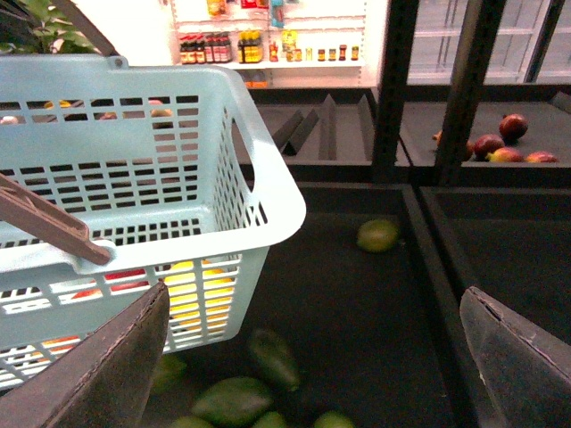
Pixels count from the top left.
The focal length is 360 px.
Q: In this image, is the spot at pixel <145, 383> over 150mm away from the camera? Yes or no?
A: no
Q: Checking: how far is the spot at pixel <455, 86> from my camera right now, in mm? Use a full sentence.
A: From the lens, the spot at pixel <455, 86> is about 728mm away.
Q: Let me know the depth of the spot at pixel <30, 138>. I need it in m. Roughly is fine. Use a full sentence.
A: The spot at pixel <30, 138> appears at a camera distance of 0.38m.
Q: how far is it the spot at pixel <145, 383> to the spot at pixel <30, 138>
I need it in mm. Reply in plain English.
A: Straight-line distance, the spot at pixel <145, 383> to the spot at pixel <30, 138>: 405mm.
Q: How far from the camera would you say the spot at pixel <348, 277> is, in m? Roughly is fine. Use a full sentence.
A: The spot at pixel <348, 277> has a depth from the camera of 0.66m.
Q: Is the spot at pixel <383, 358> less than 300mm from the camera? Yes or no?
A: no
